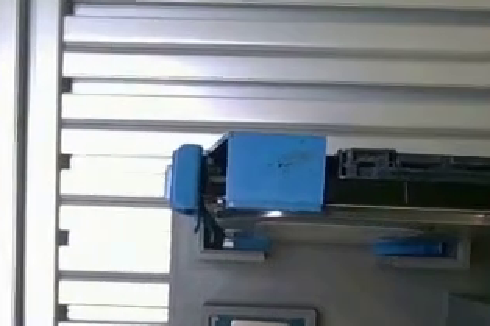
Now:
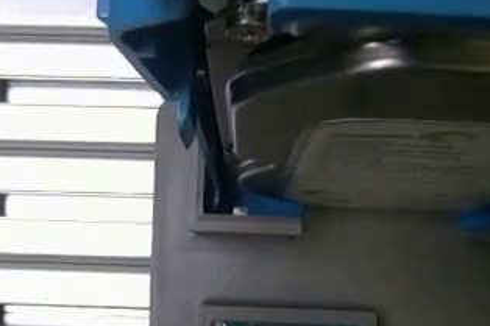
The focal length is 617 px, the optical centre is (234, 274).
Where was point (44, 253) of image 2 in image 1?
[97, 270]
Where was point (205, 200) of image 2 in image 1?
[205, 240]
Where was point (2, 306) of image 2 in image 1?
[66, 306]
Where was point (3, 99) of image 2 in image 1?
[68, 166]
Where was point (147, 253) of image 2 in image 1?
[167, 271]
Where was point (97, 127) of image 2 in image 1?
[133, 186]
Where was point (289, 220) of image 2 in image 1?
[256, 253]
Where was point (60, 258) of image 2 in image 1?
[107, 273]
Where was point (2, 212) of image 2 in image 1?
[66, 243]
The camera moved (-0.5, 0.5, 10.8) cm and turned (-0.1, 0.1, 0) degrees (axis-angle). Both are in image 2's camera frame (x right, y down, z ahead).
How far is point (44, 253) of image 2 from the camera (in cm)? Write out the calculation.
Same point in image 1: (97, 270)
Lens distortion: small
Corrected for the turn = (97, 270) rotated by (0.1, -0.1, 0) degrees = (96, 269)
Shift in x = 96 - 44 = 52 px
Pixels from centre = 96 - 234 = -138 px
Depth = (focal length × move right - pixels from centre × move ahead) / shift = (617 × (-0.5) - (-138) × 10.8) / 52 = (-308.5 - (-1490.4)) / 52 = 1181.9 / 52 = 22.7 cm
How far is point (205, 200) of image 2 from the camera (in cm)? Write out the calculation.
Same point in image 1: (205, 240)
Lens distortion: small
Corrected for the turn = (205, 240) rotated by (0.1, -0.1, 0) degrees = (204, 239)
Shift in y = 239 - 200 = 39 px
Pixels from centre = 239 - 274 = -35 px
Depth = (focal length × move down - pixels from centre × move ahead) / shift = (617 × 0.5 - (-35) × 10.8) / 39 = (308.5 - (-378)) / 39 = 686.5 / 39 = 17.6 cm
